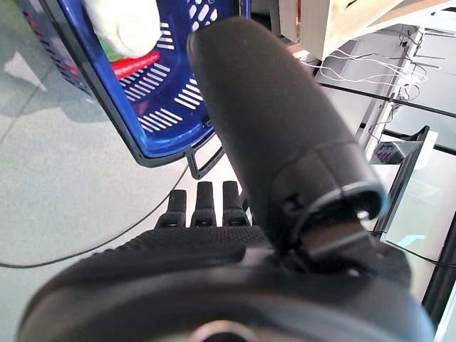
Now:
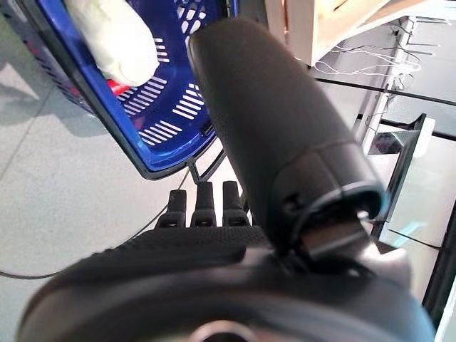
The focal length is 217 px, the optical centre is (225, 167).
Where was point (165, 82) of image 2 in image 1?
[169, 70]
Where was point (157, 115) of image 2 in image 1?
[157, 103]
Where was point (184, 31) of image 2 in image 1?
[192, 18]
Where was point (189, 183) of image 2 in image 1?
[187, 180]
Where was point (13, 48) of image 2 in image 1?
[13, 23]
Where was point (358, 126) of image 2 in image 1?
[360, 134]
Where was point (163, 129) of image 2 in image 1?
[163, 117]
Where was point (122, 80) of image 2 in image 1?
[122, 51]
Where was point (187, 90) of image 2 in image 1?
[190, 79]
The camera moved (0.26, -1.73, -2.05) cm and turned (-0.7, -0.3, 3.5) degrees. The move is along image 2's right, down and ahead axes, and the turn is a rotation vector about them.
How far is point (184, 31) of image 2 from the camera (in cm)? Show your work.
Same point in image 1: (192, 18)
Lens distortion: small
With the camera's turn undone = (192, 18) rotated by (0.7, 0.3, -3.5) degrees = (184, 16)
Parallax in y = 16 - 31 = -15 px
Pixels from centre = 16 - 167 = -151 px
Depth = (focal length * move down - pixels from centre * move ahead) / parallax = (217 * (-1.73) - (-151) * (-2.05)) / (-15) = (-375.41 - 309.55) / (-15) = -684.96 / (-15) = 45.7 cm
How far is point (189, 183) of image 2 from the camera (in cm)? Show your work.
Same point in image 1: (187, 180)
Lens distortion: small
With the camera's turn undone = (187, 180) rotated by (0.7, 0.3, -3.5) degrees = (189, 180)
Parallax in y = 180 - 183 = -3 px, too small to triangulate
Estimated depth ~ 104.2 cm
